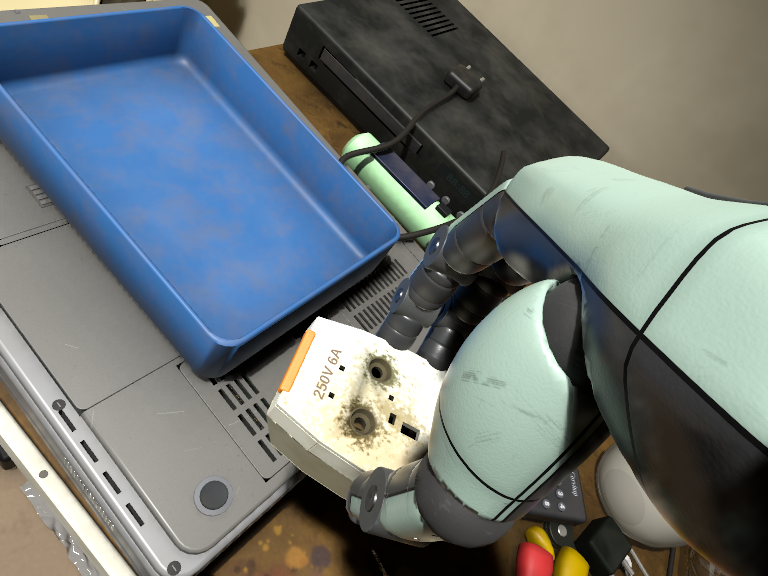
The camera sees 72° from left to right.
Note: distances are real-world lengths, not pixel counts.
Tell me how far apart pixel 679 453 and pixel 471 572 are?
0.323 metres

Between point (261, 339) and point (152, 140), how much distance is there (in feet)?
0.536

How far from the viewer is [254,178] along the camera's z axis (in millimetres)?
366

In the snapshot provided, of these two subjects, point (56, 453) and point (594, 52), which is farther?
point (594, 52)

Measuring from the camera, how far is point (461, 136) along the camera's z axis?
49.9 cm

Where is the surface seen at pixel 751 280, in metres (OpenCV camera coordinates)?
(0.041, -0.001, 0.060)

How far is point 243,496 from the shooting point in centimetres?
26.1

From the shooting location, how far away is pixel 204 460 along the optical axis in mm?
261

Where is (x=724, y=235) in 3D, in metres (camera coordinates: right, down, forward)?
(0.042, -0.007, 0.066)

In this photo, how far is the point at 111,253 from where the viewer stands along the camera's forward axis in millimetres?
270

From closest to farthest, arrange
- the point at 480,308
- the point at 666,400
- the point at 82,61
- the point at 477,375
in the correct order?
1. the point at 666,400
2. the point at 477,375
3. the point at 480,308
4. the point at 82,61

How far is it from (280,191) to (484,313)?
0.725 ft

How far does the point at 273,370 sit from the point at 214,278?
0.065 m

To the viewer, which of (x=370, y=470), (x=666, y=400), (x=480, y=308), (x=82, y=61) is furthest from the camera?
(x=82, y=61)

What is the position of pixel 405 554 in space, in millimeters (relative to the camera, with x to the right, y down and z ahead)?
(13, 164, 326)

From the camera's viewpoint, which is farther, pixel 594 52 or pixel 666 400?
pixel 594 52

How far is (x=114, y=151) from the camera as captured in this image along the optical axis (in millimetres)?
325

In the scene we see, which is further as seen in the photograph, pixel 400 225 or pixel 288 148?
pixel 400 225

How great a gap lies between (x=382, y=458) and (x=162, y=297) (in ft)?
0.482

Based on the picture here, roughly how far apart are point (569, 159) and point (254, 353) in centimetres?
21.5

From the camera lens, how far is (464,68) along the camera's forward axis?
537 mm

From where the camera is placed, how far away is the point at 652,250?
0.073 metres

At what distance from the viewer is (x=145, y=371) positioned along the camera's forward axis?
270 millimetres
